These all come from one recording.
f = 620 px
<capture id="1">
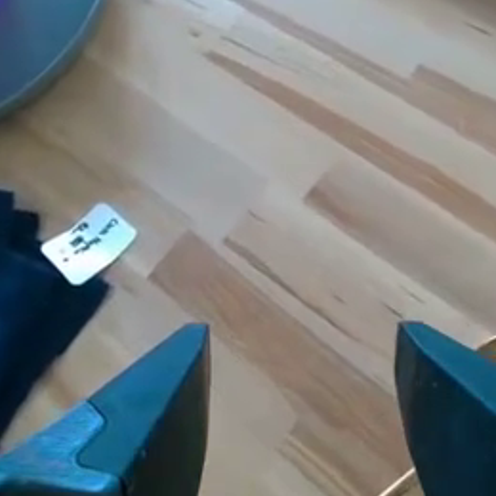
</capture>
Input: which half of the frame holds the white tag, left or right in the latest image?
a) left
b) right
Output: a
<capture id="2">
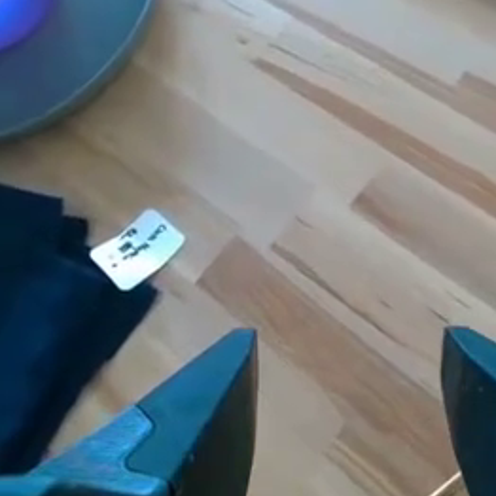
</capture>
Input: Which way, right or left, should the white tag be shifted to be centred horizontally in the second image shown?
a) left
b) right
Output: b
